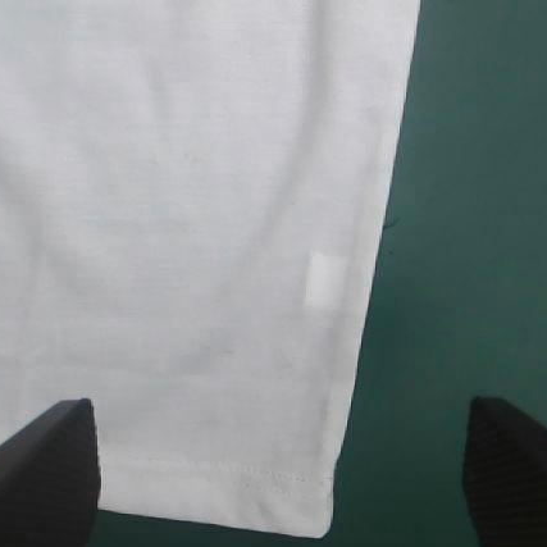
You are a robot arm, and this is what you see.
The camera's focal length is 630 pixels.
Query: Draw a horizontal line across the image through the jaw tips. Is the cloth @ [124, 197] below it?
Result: No.
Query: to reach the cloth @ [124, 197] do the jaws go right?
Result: no
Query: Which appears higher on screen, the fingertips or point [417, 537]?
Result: The fingertips.
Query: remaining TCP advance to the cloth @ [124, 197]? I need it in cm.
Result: 12.7 cm.
